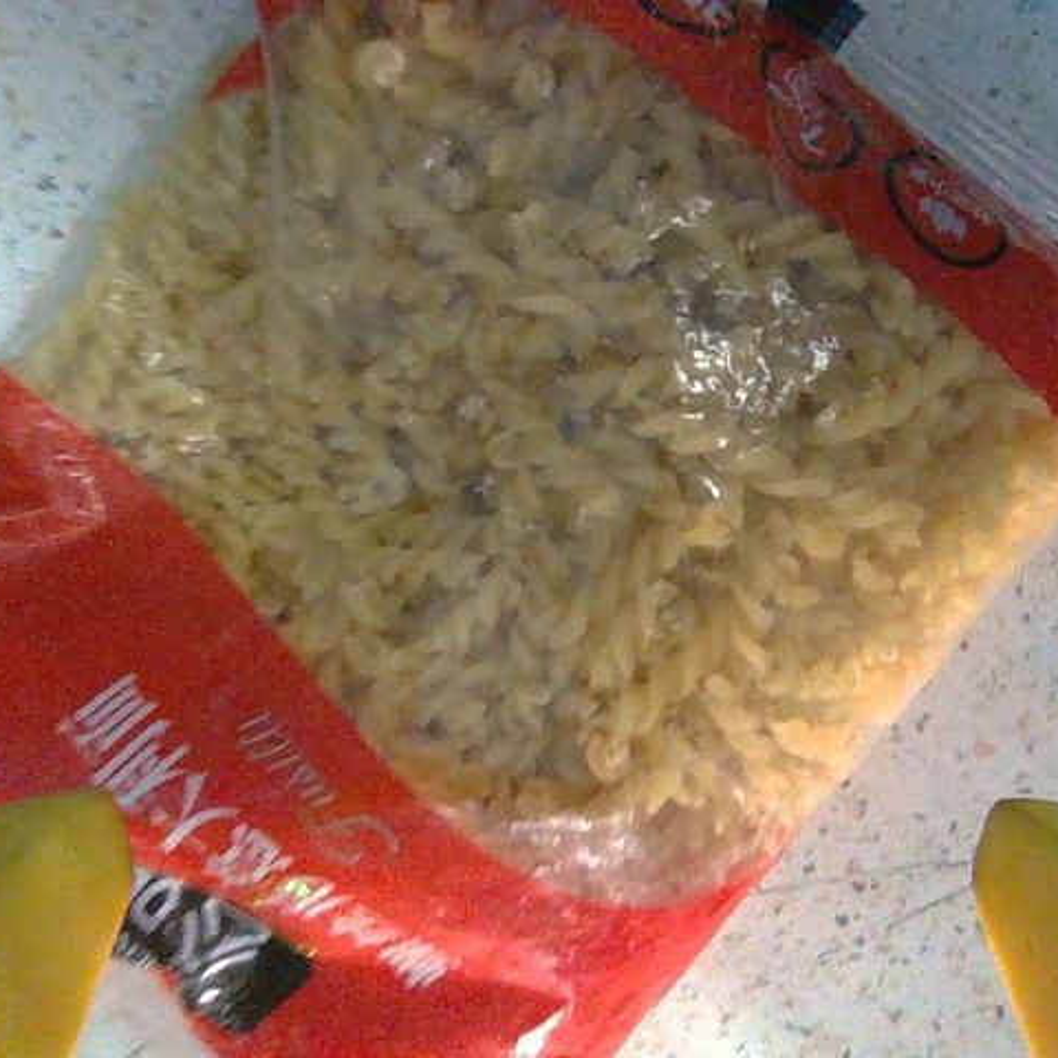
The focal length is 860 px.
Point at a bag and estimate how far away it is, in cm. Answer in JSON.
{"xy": [607, 406], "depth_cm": 11.9}
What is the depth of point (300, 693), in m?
0.13
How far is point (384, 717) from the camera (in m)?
0.13
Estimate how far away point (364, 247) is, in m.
0.13
